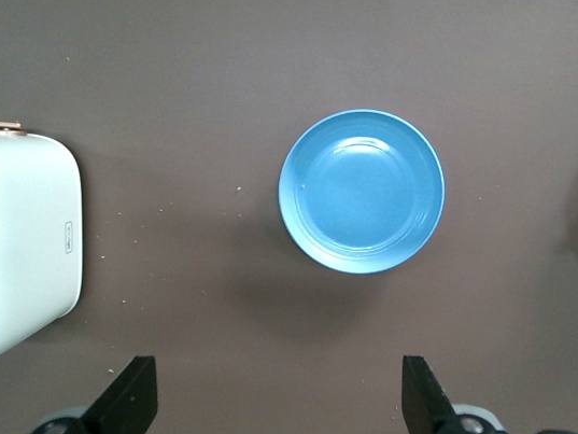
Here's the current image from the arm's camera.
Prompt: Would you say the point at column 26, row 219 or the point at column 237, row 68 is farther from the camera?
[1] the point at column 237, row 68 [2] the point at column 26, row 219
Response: [1]

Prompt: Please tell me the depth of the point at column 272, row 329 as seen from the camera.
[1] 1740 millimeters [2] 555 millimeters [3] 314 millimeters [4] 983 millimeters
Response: [2]

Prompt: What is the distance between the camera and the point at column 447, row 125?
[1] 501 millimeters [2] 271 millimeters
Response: [1]

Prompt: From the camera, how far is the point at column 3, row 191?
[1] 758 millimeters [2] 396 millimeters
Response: [2]

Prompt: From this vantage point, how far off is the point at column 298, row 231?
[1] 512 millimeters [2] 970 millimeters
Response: [1]

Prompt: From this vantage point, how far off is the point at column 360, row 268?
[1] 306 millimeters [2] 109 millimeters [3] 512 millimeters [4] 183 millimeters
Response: [3]

